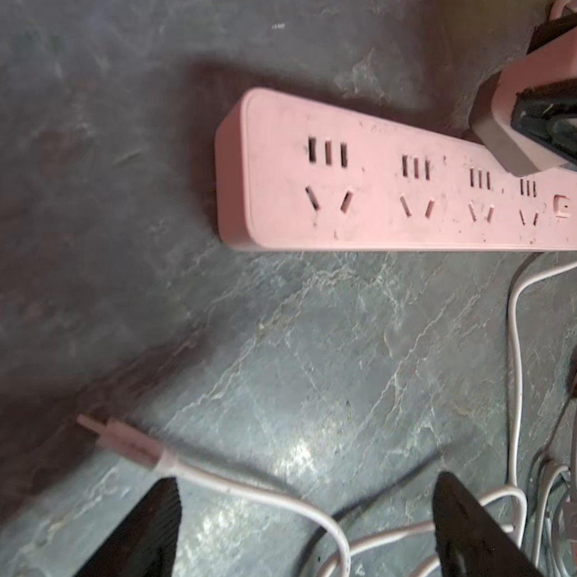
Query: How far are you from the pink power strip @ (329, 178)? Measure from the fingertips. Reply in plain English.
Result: Straight-line range from the fingertips to the pink power strip @ (329, 178): 9 centimetres.
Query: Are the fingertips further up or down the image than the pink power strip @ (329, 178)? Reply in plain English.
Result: In the image, the fingertips appear further down.
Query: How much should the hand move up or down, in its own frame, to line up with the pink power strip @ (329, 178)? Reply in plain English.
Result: The gripper's vertical error to the pink power strip @ (329, 178), expressed in its own frame, is 6 centimetres up.
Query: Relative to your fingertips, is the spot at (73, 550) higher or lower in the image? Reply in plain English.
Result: The spot at (73, 550) is lower in the image.
